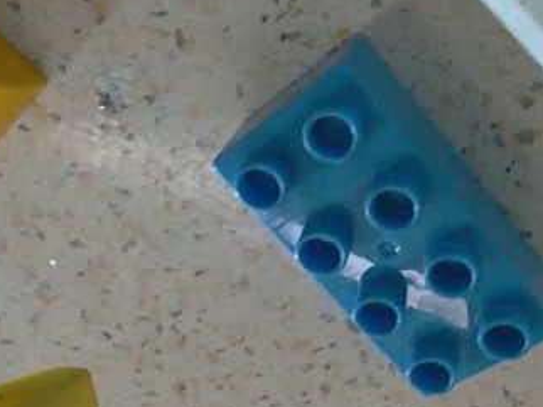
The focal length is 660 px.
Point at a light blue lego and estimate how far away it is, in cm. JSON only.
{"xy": [339, 164], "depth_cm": 11.2}
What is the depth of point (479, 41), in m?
0.119
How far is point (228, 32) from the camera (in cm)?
12.7
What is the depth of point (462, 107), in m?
0.125
